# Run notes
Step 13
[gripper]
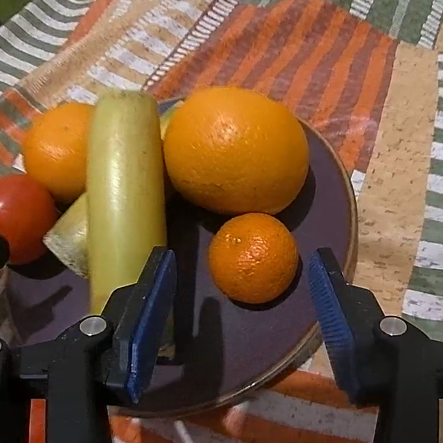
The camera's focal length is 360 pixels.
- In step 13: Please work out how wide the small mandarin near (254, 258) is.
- My estimate is 3.7cm.
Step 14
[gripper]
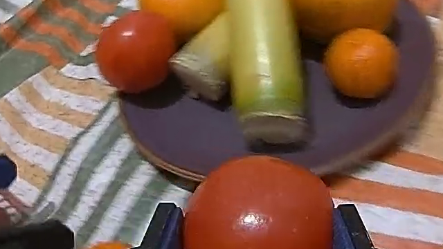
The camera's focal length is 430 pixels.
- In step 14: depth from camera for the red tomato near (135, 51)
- Roughly 22.9cm from the viewpoint.
